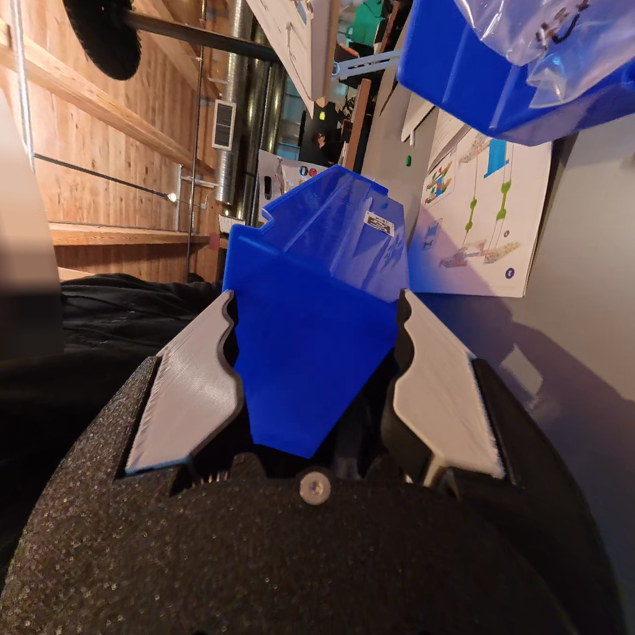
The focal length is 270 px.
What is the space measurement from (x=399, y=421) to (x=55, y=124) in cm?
385.6

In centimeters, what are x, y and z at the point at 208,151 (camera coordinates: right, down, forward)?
(-200.6, -306.2, 491.8)

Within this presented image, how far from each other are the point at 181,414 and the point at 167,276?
5453 millimetres

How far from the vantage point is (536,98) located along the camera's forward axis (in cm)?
10.7

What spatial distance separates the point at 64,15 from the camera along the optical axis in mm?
2378

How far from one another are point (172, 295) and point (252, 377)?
0.349m

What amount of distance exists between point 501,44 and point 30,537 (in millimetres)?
202

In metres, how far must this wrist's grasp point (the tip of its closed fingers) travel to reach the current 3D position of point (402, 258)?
0.079

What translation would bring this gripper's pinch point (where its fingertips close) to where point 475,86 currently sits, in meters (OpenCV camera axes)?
(0.077, -0.099, -0.022)

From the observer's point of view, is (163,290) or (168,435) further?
(163,290)

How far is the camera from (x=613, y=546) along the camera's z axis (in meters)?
0.095

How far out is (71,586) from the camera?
42 millimetres

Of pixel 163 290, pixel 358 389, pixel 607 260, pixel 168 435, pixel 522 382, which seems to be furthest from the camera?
pixel 163 290

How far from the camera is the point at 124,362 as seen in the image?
30.0 cm

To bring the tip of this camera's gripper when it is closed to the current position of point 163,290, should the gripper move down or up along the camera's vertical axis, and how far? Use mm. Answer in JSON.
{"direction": "up", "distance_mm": 32}

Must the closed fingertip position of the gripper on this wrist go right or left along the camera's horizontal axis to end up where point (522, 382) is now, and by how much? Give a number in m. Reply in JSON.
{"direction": "right", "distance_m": 0.111}

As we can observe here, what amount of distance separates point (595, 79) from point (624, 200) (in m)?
0.055

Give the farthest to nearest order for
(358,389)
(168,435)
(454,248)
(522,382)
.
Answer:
(454,248)
(358,389)
(522,382)
(168,435)

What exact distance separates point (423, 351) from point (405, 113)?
2.006 ft

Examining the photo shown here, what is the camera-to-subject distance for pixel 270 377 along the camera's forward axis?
177 millimetres

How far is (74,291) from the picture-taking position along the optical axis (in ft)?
1.261

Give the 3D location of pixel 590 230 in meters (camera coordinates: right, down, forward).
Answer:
(0.127, -0.041, 0.124)

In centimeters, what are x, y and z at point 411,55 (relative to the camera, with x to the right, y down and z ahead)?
(4.6, -12.9, 13.1)

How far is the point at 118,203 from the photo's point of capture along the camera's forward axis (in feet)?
11.033

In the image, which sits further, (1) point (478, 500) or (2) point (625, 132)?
(2) point (625, 132)

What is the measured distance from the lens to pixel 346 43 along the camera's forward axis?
278.2 cm

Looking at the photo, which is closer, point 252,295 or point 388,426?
point 388,426
